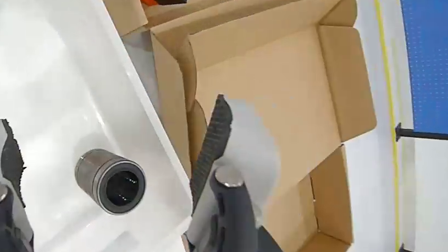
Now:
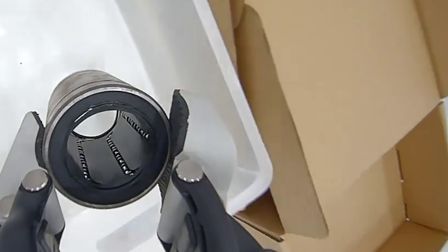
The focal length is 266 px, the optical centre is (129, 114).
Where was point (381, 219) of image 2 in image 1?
[297, 231]
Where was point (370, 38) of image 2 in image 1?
[288, 101]
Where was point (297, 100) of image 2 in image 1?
hidden
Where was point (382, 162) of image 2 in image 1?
[298, 187]
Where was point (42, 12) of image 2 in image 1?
[41, 80]
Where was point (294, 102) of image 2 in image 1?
hidden
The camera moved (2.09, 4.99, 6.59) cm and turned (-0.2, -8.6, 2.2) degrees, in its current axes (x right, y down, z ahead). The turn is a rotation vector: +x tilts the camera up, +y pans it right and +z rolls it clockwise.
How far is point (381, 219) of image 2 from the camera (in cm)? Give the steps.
Same point in image 1: (297, 231)
Lens distortion: too large to triangulate
Estimated depth ≈ 36.1 cm
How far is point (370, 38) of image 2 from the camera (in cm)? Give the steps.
Same point in image 1: (288, 101)
Lens distortion: too large to triangulate
Estimated depth ≈ 25.9 cm
